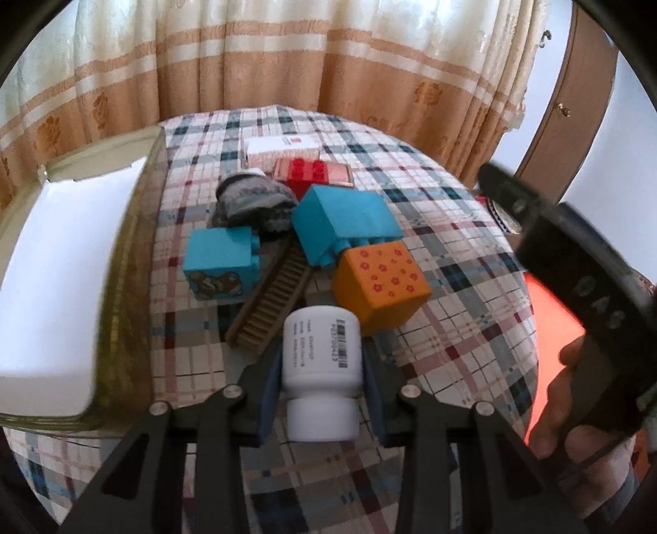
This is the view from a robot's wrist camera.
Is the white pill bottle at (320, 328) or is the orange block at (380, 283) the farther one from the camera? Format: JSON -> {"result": "orange block"}
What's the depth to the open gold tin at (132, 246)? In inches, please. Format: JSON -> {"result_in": 4.4}
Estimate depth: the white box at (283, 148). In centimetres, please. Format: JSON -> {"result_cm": 22.6}
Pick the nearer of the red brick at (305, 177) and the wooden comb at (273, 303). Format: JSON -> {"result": "wooden comb"}
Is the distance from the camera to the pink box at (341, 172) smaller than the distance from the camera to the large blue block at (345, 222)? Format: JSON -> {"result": false}
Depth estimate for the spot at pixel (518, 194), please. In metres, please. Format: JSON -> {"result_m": 0.075}
